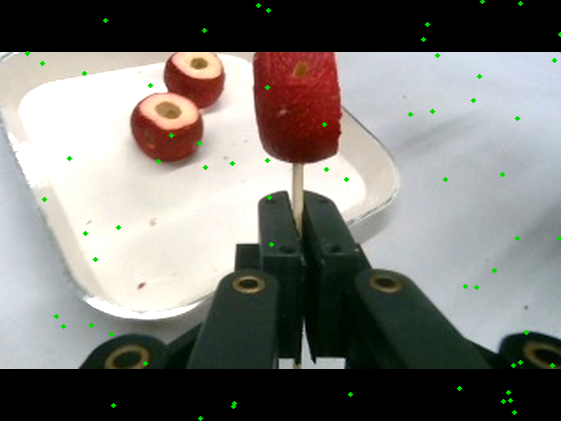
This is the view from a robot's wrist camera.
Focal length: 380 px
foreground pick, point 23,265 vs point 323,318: point 323,318
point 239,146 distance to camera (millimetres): 188
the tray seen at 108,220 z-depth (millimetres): 145
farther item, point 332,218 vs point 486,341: point 486,341
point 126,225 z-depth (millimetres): 146
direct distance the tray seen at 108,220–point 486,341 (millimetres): 160
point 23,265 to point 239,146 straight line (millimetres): 105
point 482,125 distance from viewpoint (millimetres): 270
